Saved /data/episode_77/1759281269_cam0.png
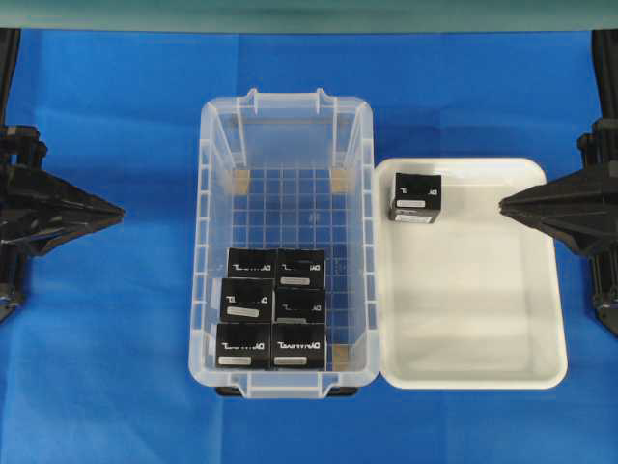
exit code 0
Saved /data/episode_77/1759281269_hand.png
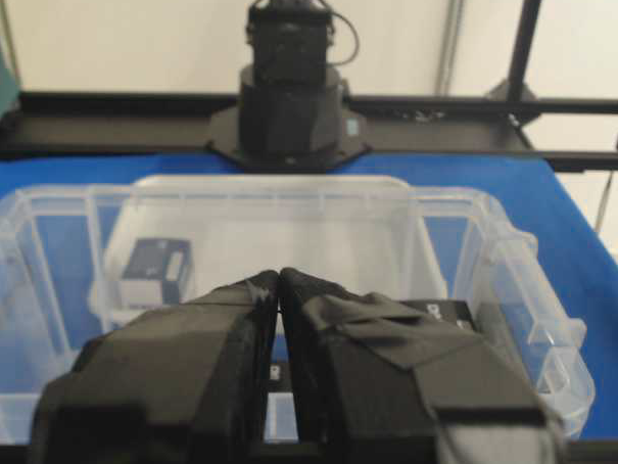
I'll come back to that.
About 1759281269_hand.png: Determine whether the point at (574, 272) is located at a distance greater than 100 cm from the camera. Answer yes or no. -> no
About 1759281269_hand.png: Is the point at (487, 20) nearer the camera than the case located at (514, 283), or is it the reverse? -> the case located at (514, 283)
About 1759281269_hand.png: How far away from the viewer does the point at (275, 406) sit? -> approximately 28.8 cm
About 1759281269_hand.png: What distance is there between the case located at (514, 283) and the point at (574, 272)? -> approximately 26.9 cm
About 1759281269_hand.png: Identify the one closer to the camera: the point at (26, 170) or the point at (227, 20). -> the point at (26, 170)
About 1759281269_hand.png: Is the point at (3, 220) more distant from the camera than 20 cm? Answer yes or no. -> yes
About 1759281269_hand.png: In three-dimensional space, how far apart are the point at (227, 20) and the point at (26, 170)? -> approximately 69.3 cm
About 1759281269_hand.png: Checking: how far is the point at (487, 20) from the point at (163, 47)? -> approximately 66.2 cm
